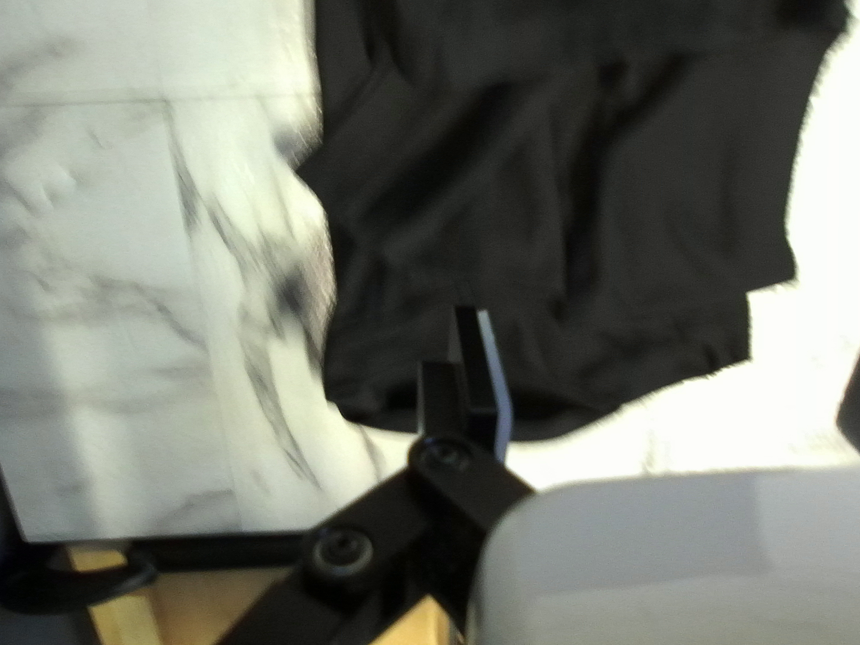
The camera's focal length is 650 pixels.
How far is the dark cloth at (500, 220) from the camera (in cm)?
35.4
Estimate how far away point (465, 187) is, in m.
0.33
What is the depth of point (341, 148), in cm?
33.5
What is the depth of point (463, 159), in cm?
32.8
